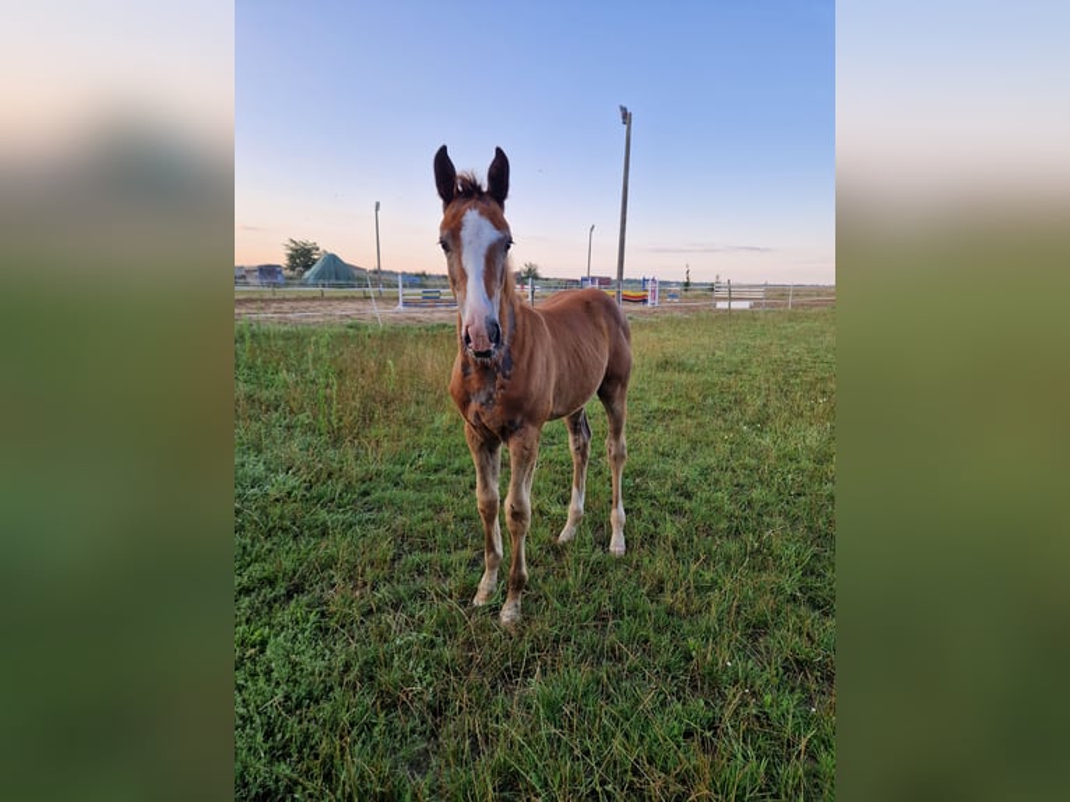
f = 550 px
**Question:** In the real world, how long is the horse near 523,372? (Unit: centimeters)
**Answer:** 135.0

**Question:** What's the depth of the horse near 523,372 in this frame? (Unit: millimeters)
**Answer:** 1569

